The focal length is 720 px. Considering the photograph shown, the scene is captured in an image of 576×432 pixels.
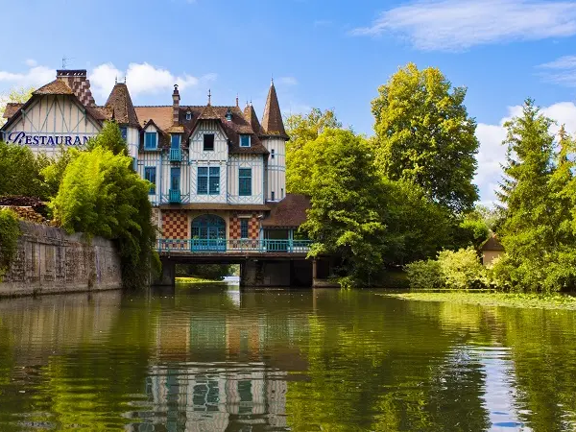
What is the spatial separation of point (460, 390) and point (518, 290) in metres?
32.1

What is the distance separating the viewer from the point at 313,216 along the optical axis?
142 ft

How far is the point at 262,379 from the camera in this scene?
787 cm

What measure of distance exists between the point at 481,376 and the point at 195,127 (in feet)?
135

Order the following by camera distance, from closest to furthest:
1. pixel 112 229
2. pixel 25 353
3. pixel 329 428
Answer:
pixel 329 428 < pixel 25 353 < pixel 112 229

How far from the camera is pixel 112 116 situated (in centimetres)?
4691

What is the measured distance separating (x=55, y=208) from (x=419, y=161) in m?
26.8

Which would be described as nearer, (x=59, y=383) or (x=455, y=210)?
(x=59, y=383)

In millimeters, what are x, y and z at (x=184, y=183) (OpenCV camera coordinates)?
(-6783, -2115, 47790)

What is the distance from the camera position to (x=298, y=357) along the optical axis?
9710 millimetres

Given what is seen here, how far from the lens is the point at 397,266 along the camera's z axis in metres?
47.9

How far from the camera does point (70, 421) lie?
224 inches

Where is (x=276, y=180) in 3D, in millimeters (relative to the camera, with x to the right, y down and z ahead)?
(-734, -2402, 48366)

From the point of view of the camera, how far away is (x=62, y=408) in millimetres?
6161

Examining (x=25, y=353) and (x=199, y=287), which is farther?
(x=199, y=287)

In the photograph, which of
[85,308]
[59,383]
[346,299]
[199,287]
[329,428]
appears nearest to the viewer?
[329,428]

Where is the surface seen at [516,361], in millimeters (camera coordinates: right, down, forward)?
(2984, 1895, 9392)

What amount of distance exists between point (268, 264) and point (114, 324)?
34.5m

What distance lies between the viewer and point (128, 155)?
150ft

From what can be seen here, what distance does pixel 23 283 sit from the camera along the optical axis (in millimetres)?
25300

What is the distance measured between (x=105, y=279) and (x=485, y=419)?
98.2ft

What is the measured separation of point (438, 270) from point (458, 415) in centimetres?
3773
